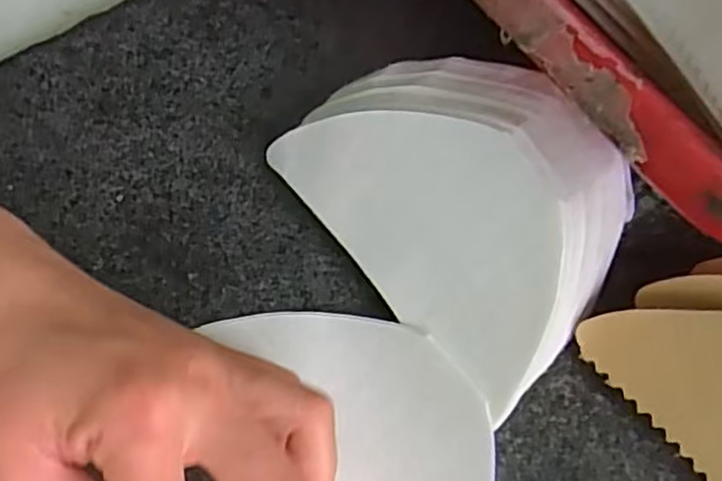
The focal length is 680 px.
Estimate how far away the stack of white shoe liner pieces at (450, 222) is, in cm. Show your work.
Edge pixels: (335, 91), (564, 348)
True size ≈ 14.0 cm
Size in pixels = √((564 − 335)² + (348 − 91)²) = 344 px
Distance = focal length × true size ÷ size in pixels = 680 × 14.0 ÷ 344 = 27.7 cm
